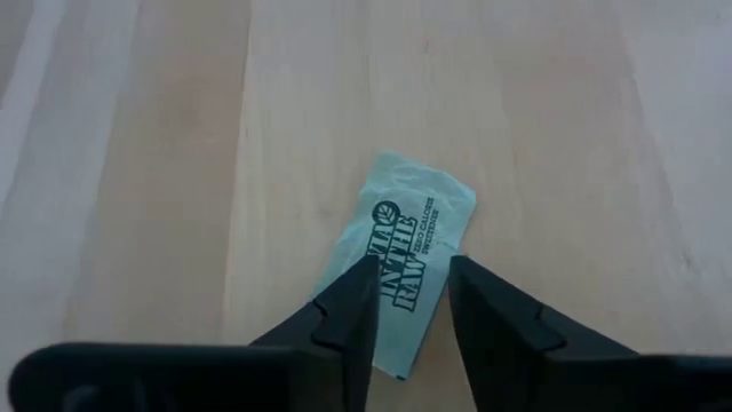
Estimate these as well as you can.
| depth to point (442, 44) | 5 in. |
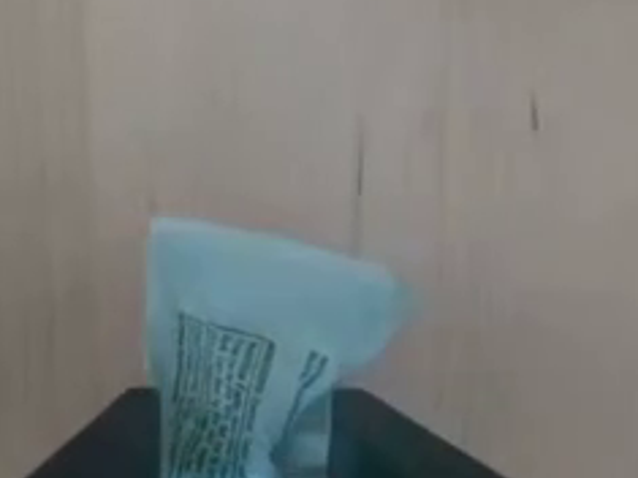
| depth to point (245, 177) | 5 in. |
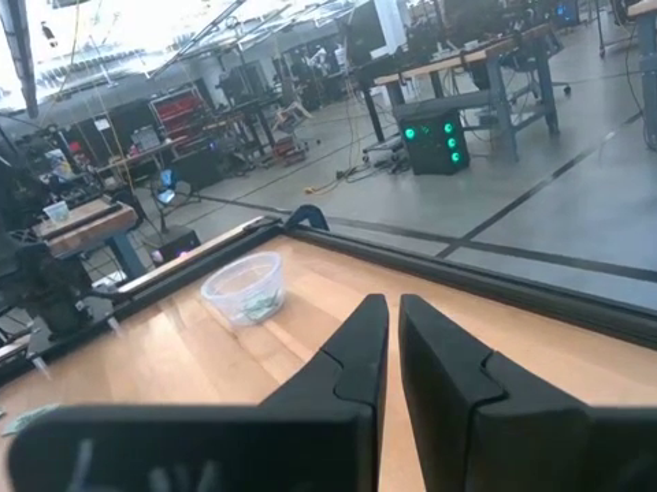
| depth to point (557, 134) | 135 in. |
